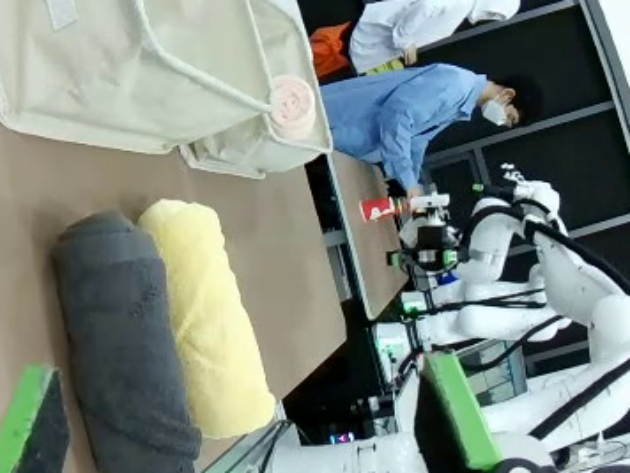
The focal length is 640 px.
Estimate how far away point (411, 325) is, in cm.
216.1
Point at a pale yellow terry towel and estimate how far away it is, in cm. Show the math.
Location: (230, 401)
Endpoints: (168, 200), (241, 433)
Span in the image = sqrt((241 - 168)^2 + (433 - 200)^2) = 244 px
True span: about 21.9 cm
Distance = focal length * true span / span in the image = 640 * 21.9 / 244 = 57.4 cm
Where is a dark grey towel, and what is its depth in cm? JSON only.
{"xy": [124, 369], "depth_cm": 42.5}
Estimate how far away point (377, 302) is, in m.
2.181
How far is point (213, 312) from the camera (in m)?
0.561
